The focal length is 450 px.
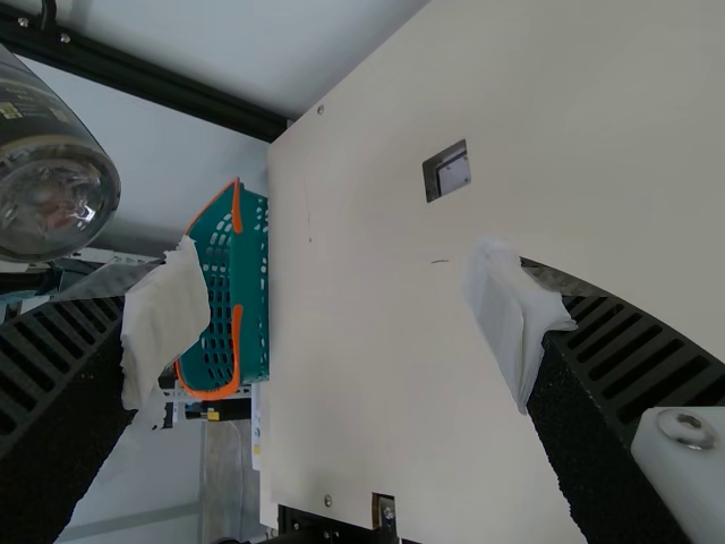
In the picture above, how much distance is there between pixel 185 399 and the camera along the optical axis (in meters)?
1.326

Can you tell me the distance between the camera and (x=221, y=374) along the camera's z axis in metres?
0.887

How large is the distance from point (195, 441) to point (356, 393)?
2514mm

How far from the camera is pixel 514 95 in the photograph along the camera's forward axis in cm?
42.8

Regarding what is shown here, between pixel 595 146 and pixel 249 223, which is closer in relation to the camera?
pixel 595 146

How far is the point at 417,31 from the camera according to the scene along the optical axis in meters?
0.543

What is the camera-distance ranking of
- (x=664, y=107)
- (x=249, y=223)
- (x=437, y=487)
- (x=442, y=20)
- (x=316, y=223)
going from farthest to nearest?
1. (x=249, y=223)
2. (x=316, y=223)
3. (x=442, y=20)
4. (x=437, y=487)
5. (x=664, y=107)

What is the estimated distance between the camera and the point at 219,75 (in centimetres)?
70.6

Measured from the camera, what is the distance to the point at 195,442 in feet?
8.804

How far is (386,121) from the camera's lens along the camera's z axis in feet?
1.873

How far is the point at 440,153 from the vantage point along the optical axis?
49.6cm

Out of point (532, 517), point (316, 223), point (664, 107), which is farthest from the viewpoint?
point (316, 223)

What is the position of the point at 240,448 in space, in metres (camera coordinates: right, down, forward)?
(-0.659, 0.949, 2.375)

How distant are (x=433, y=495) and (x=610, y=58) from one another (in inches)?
17.08

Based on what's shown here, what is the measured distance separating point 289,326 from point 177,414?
0.953 metres

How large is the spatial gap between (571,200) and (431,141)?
0.187 m

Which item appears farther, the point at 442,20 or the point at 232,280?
the point at 232,280

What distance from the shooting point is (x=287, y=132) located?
76.5cm

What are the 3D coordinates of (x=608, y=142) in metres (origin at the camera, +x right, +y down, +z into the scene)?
(0.199, -0.105, 0.357)

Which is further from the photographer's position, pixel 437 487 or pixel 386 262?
pixel 386 262

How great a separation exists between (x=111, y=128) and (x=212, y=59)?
287 millimetres

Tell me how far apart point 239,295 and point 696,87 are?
617mm

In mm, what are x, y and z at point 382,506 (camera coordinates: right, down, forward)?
(21, 266, 501)
